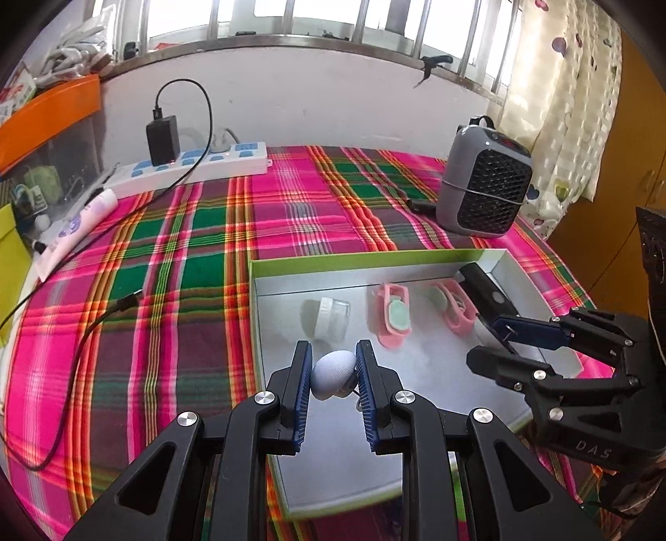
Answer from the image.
Of point [195, 214] and point [478, 311], the one nearer the lens is point [478, 311].
Judging by eye, the green-rimmed box lid seen at [375, 255] is 17.9 centimetres from the camera.
The z-distance from the camera to point [158, 274] is 18.3 centimetres.
